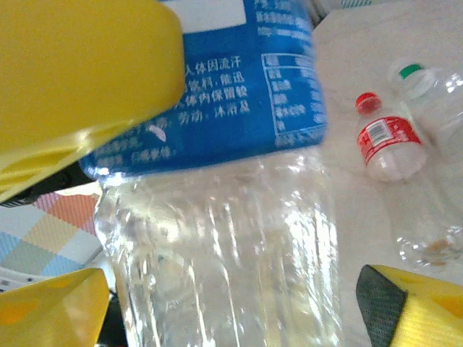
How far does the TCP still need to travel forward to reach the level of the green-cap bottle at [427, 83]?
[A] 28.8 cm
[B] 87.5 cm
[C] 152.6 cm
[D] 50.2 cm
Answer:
A
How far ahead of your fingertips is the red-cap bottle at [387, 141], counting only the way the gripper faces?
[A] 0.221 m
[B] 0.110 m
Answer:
A
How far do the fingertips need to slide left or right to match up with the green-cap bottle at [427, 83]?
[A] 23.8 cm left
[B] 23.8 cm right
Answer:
B
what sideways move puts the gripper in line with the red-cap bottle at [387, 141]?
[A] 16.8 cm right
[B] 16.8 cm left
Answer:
A
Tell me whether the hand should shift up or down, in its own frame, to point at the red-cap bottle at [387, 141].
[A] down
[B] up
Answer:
A
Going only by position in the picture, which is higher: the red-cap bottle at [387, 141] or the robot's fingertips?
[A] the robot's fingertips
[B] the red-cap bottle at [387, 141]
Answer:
B
